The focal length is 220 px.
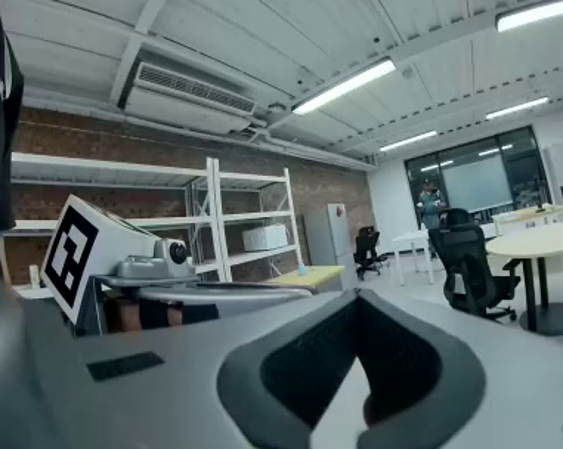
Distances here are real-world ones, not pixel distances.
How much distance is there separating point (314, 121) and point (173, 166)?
2.218m

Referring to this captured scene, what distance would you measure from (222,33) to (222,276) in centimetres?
214.5

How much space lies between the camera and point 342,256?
3.565m

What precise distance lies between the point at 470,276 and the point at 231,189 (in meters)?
2.853

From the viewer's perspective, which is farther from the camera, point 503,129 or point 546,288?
point 503,129

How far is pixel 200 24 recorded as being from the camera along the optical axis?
56.74 inches

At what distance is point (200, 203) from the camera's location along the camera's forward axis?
277.0cm

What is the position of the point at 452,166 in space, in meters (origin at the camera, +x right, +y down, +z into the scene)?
(4.242, -1.373, 4.329)

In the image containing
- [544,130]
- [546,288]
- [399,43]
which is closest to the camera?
[546,288]

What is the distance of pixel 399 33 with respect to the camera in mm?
1438

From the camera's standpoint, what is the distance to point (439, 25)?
122.6cm

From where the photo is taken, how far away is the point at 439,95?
2.524 metres

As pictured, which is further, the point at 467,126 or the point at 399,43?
the point at 467,126

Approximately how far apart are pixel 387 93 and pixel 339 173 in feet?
8.225

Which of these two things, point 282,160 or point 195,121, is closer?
point 195,121

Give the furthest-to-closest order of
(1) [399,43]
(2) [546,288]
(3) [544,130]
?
1. (3) [544,130]
2. (1) [399,43]
3. (2) [546,288]

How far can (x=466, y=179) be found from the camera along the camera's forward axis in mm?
4134

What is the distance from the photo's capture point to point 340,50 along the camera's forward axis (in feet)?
5.854

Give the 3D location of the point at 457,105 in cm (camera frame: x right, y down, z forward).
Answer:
(292.7, -201.5, 263.6)

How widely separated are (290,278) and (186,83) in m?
2.176

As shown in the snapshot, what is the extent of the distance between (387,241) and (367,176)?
6.373 feet

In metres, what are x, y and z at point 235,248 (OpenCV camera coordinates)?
(-0.591, 0.316, 3.026)

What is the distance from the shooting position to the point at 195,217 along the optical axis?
2.043 meters
